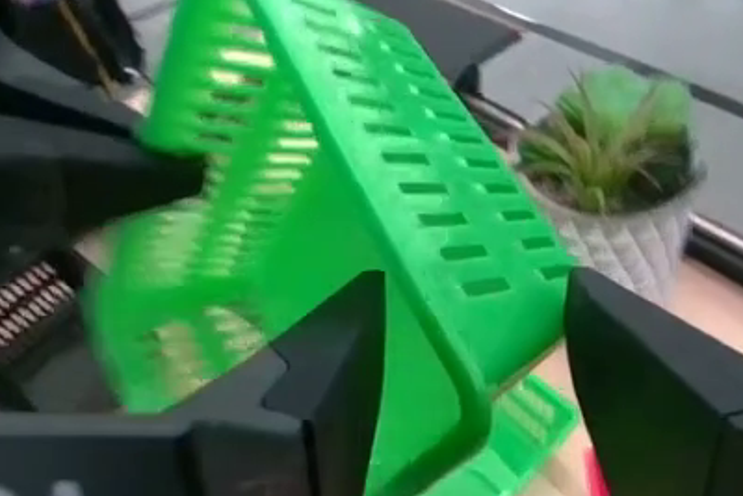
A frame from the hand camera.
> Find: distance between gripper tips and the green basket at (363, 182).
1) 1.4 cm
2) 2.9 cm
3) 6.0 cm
2
